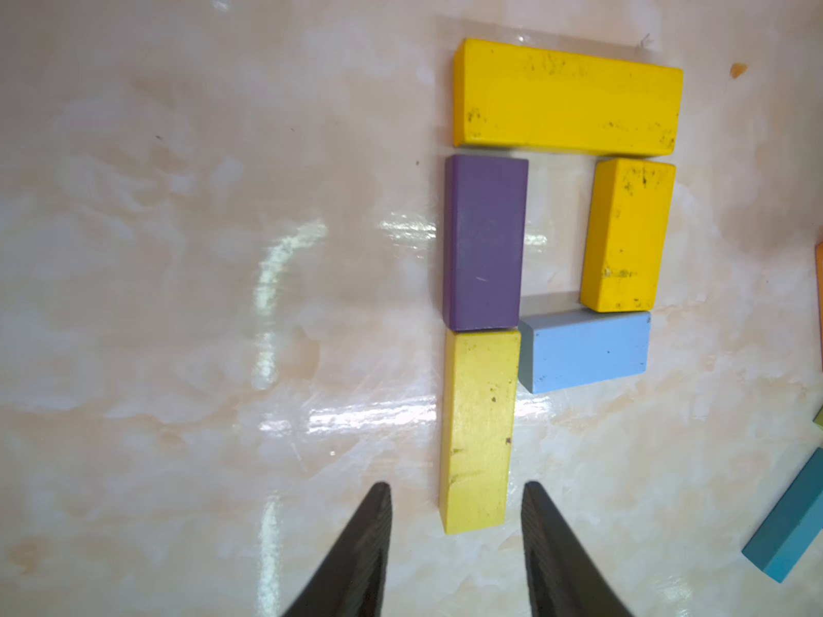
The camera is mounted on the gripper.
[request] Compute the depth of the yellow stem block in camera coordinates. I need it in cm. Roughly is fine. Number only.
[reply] 15
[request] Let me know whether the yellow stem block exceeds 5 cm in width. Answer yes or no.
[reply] no
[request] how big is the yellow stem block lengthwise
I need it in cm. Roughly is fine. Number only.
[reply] 9
